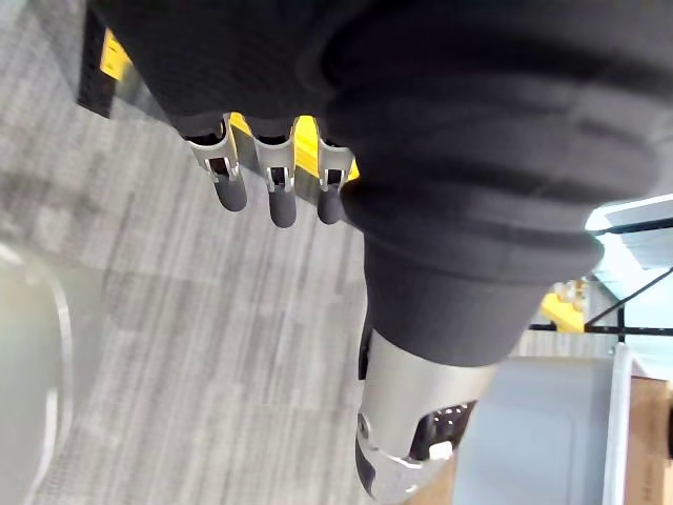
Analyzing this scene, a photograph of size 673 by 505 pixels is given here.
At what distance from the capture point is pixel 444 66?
0.148ft

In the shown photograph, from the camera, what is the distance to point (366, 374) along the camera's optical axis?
93 mm

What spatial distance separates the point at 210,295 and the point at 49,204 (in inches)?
10.97

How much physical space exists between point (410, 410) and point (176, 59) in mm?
95

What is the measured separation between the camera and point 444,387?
72 mm

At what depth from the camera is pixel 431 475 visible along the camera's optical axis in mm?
101

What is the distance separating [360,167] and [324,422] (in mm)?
810

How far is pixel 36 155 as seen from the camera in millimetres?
476

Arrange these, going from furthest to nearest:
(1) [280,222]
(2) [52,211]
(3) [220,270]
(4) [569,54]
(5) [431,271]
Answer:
(3) [220,270] > (2) [52,211] > (1) [280,222] > (5) [431,271] > (4) [569,54]

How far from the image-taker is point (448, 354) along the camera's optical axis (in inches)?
2.68

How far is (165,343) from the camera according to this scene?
22.26 inches

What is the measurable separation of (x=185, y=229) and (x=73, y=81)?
0.934 feet

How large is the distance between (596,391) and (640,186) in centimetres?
81.3

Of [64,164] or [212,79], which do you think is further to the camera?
[64,164]

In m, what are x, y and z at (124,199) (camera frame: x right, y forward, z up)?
(-0.374, 0.542, 0.111)

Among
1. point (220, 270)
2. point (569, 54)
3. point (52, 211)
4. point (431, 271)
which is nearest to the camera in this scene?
point (569, 54)

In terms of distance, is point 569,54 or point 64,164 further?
point 64,164

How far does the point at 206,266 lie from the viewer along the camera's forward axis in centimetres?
62.1

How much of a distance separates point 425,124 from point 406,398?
2.45 inches

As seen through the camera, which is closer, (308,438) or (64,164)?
(64,164)

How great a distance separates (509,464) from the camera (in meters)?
0.753

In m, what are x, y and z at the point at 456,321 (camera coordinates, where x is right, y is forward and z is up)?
(0.023, 0.064, -0.012)

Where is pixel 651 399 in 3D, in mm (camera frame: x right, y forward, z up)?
(590, 598, -258)
